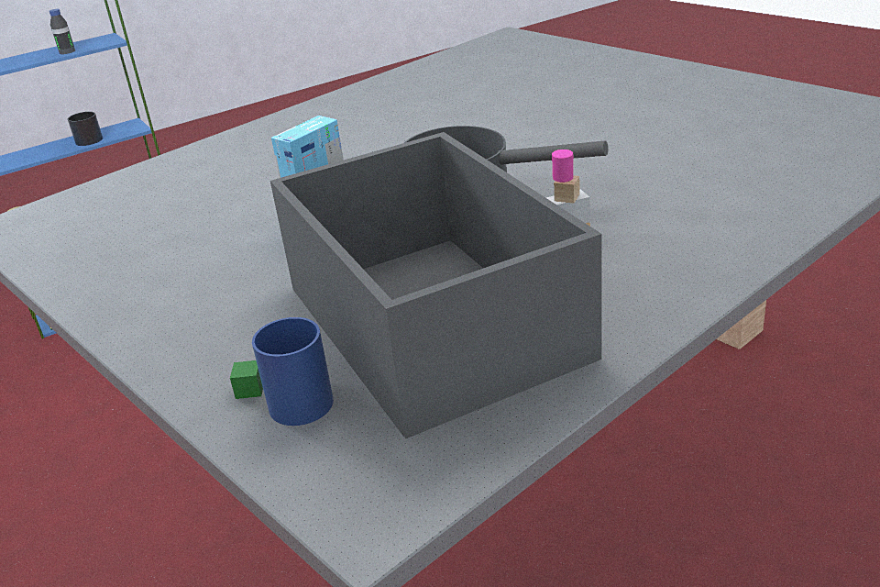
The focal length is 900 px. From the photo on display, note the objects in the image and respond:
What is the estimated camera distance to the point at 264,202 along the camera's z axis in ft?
5.040

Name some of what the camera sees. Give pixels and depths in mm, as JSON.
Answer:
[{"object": "cylinder", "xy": [562, 165], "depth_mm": 1254}]

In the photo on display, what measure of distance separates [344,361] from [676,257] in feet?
1.609

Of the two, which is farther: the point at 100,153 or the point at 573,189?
the point at 100,153

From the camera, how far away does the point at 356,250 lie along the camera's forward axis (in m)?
1.282

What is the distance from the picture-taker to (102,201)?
1604 millimetres

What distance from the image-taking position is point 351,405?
1038 millimetres

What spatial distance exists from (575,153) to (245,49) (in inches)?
147.19

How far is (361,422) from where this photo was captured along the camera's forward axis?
1011 millimetres

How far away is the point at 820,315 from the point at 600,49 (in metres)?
1.168

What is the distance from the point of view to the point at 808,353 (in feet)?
8.327

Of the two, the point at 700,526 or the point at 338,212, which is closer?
the point at 338,212

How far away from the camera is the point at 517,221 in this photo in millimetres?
1128

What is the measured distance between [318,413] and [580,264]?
13.37 inches

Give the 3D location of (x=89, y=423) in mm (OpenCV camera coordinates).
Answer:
(-1008, 373, 2576)

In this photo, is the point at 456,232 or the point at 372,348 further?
the point at 456,232

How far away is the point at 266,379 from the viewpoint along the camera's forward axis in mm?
994

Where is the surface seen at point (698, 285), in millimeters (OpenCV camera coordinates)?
(342, -10, 1186)
